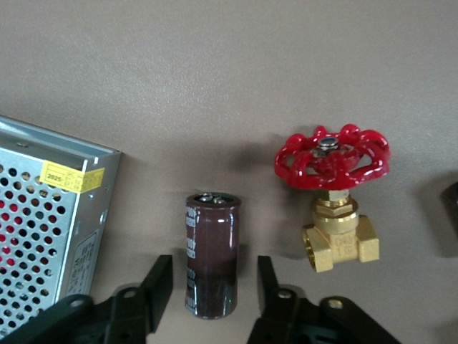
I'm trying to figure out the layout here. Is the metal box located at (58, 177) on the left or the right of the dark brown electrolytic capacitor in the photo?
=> left
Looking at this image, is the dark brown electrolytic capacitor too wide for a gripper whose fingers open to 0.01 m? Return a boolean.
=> True
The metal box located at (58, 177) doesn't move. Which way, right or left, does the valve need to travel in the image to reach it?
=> left
